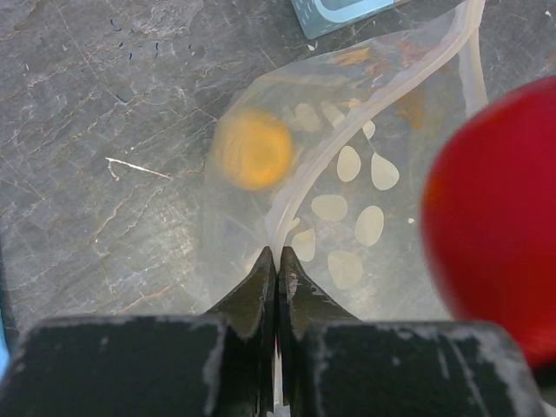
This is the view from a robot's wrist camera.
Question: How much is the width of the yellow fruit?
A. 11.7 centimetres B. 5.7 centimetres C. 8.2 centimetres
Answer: C

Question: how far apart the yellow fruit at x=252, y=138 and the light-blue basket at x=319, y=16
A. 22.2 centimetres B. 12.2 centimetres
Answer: B

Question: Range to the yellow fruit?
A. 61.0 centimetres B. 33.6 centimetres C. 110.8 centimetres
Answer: B

